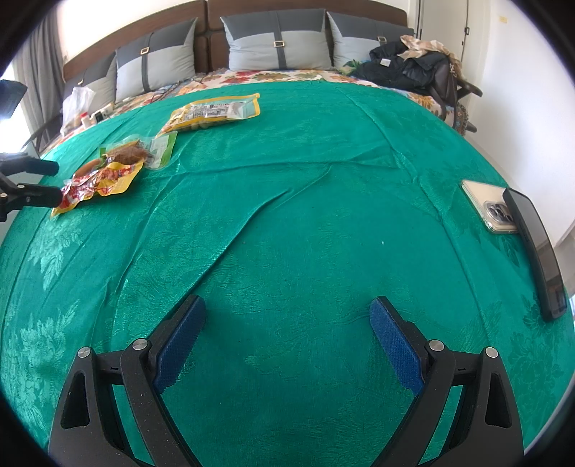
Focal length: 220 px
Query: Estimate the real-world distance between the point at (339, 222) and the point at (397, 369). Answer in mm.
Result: Roughly 108 mm in a straight line.
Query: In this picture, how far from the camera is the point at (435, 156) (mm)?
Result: Its depth is about 226 mm.
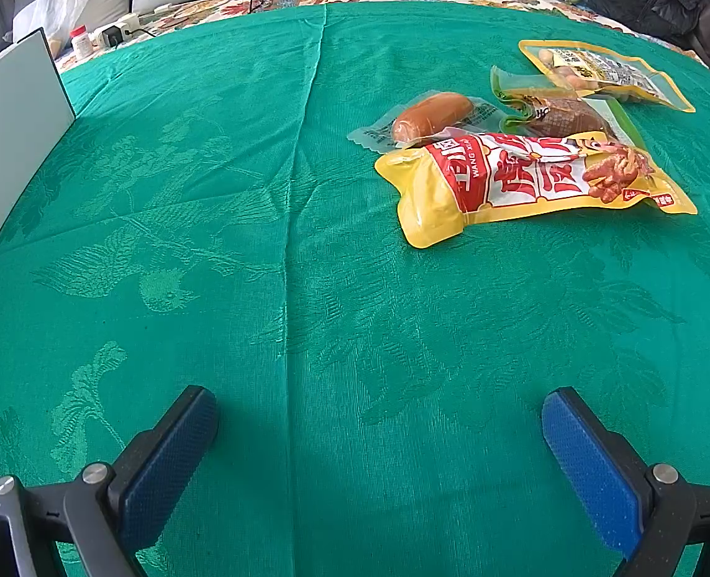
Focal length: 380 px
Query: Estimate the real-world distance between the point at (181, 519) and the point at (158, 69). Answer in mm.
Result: Roughly 382 mm in a straight line.
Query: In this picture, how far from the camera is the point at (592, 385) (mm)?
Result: Its depth is about 112 mm.
